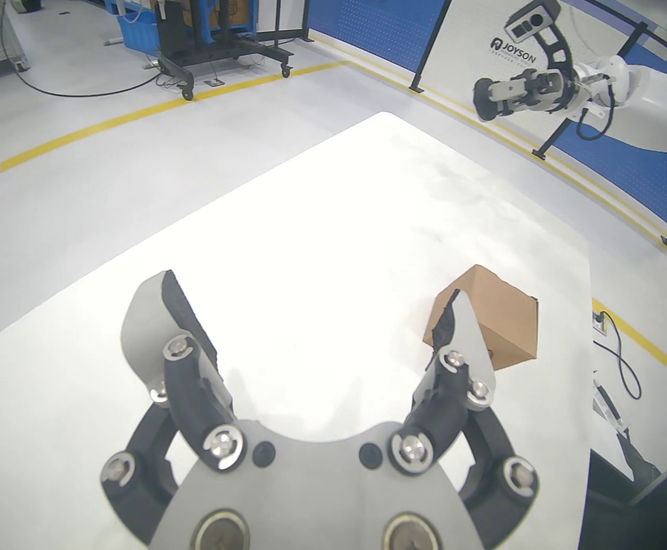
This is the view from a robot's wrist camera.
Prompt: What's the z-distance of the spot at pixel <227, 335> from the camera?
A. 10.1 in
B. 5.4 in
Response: A

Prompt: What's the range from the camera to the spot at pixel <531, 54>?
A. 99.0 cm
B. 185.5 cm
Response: B

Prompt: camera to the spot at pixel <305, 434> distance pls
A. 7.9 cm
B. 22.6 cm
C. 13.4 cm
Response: B

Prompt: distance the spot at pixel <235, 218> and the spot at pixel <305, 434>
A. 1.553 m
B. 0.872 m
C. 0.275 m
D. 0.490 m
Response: C

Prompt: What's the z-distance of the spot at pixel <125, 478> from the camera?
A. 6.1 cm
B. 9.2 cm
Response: A

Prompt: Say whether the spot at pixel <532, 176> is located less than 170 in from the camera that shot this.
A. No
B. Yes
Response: B

